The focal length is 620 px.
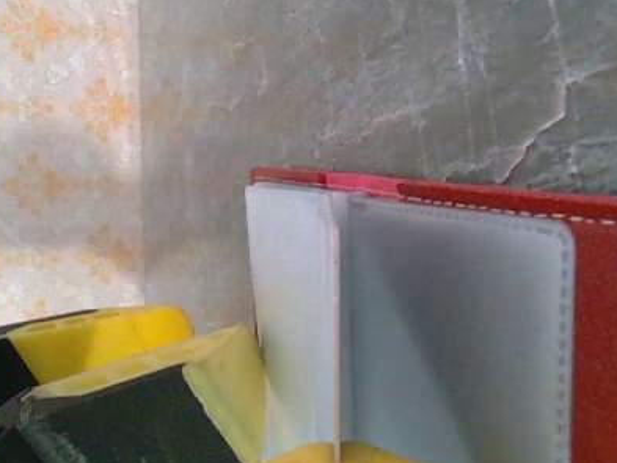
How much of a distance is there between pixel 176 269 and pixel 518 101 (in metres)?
0.344

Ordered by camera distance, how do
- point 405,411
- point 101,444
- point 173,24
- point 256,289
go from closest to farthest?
point 405,411 → point 101,444 → point 256,289 → point 173,24

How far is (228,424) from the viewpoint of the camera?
0.156 meters

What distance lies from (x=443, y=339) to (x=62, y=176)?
56.4cm

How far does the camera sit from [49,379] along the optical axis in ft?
0.714

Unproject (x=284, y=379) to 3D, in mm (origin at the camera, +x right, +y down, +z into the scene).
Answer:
(-6, 40, 165)

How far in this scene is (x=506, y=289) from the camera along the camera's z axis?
82mm

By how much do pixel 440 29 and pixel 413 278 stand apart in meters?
0.045

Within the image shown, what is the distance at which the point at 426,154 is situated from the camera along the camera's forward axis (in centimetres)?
11.4

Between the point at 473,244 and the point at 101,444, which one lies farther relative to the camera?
the point at 101,444

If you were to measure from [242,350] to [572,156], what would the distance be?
0.116m

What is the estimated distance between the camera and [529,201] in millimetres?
79

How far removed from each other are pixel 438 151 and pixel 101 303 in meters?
0.576

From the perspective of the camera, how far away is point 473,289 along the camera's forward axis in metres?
0.089

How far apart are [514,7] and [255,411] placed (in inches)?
4.81

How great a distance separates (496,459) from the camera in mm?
87

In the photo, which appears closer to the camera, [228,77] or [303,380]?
[303,380]

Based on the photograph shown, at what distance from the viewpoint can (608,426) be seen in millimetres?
67

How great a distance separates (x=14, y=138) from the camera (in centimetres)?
57.6

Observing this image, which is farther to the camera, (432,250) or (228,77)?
(228,77)

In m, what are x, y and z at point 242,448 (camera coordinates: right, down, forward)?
(-0.017, 0.056, 0.159)

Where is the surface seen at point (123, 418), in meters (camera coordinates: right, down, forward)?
(-0.042, 0.043, 0.142)

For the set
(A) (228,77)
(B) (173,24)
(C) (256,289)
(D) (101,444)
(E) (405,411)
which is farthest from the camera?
(B) (173,24)
